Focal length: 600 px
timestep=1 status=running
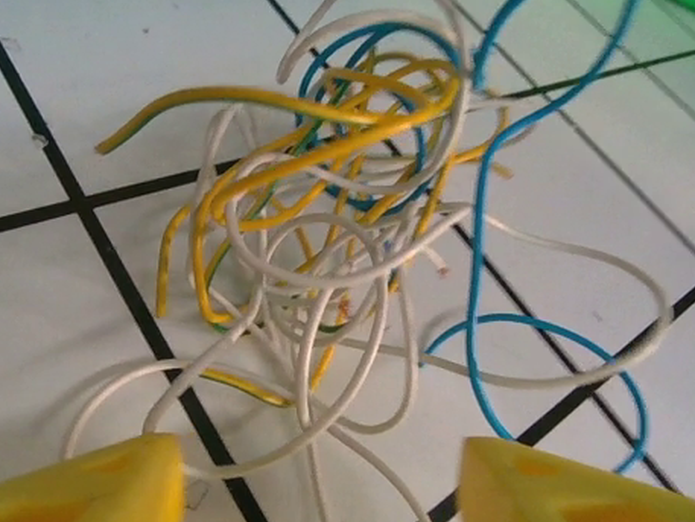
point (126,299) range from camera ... 12.8 centimeters
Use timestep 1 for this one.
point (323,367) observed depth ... 13.7 centimeters
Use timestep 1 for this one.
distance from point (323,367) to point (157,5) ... 13.1 centimeters
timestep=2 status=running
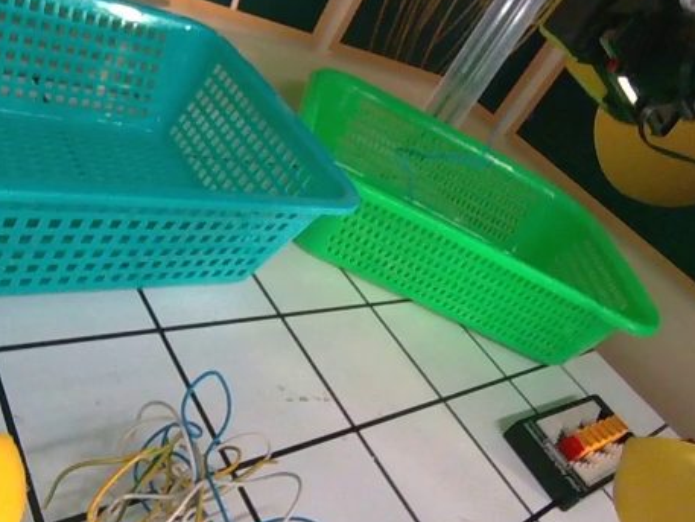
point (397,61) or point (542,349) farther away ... point (397,61)
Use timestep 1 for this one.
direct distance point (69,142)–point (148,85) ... 3.2 centimeters
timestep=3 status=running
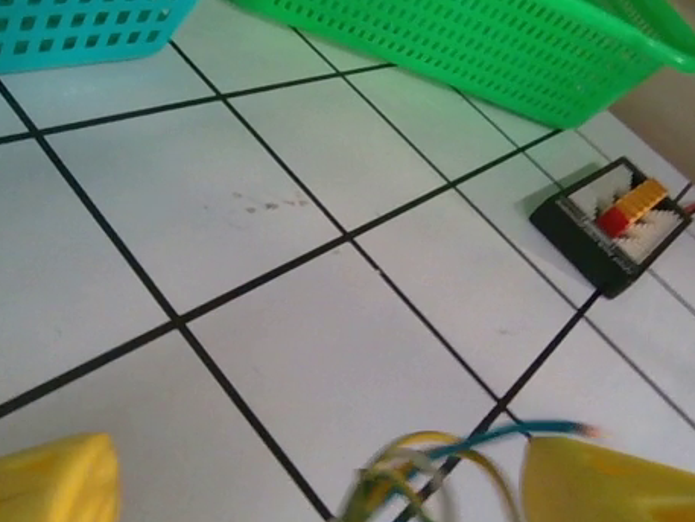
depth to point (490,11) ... 36.3 centimeters
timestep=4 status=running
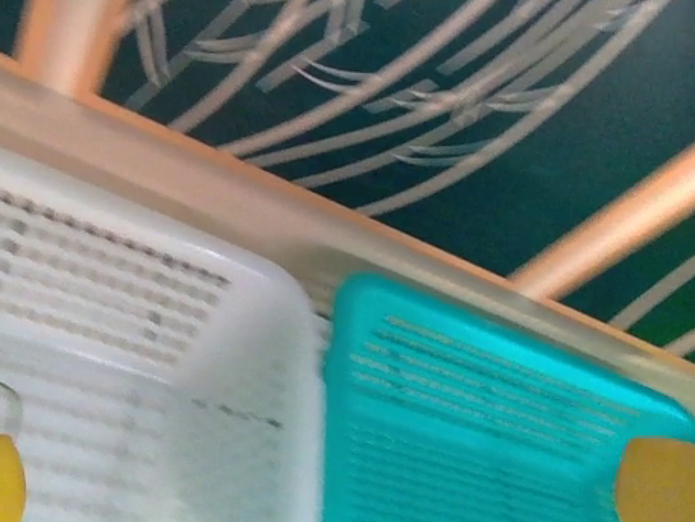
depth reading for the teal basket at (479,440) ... 49.0 centimeters
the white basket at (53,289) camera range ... 32.2 centimeters
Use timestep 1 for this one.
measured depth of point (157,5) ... 18.8 centimeters
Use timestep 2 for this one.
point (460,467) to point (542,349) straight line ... 19.1 centimeters
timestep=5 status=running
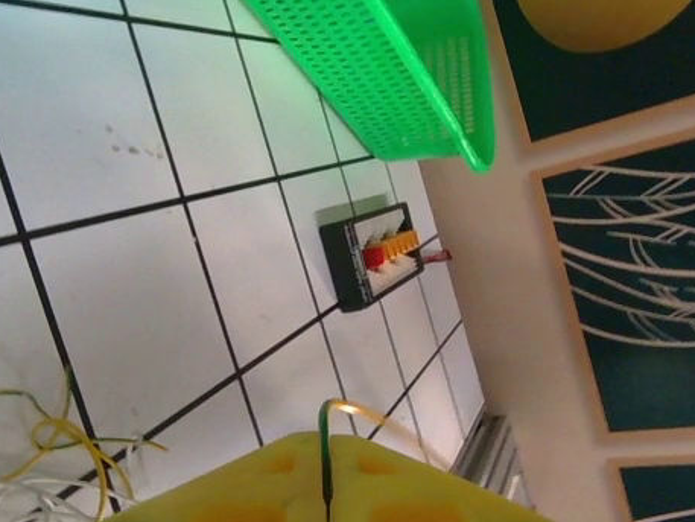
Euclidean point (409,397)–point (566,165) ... 32.7 centimeters
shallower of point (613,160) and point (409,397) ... point (409,397)
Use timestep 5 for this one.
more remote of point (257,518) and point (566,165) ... point (566,165)
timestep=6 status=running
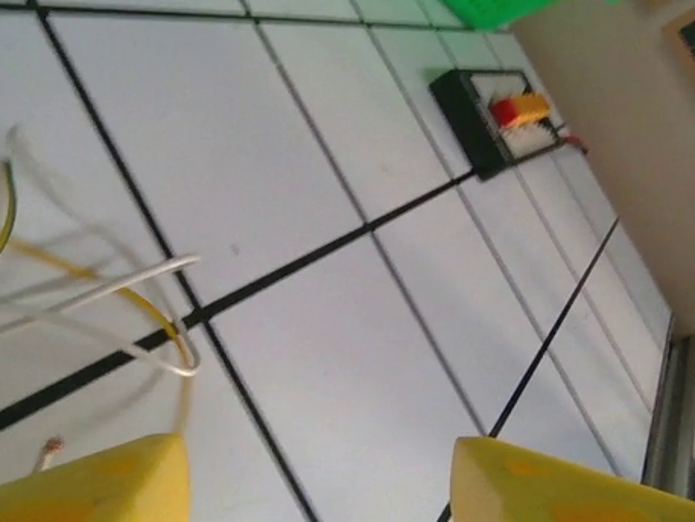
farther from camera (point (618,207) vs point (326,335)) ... point (618,207)
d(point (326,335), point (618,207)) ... 50.9 centimeters
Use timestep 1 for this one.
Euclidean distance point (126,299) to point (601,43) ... 29.0 centimeters
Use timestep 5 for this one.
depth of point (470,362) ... 68.6 centimeters
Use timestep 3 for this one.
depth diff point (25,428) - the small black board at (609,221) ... -20.7 centimeters
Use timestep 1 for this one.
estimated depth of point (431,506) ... 13.1 centimeters
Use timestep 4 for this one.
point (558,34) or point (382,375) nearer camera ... point (558,34)
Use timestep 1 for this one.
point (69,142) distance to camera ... 14.4 centimeters
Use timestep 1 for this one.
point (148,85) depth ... 16.6 centimeters
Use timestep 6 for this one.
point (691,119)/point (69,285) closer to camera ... point (69,285)
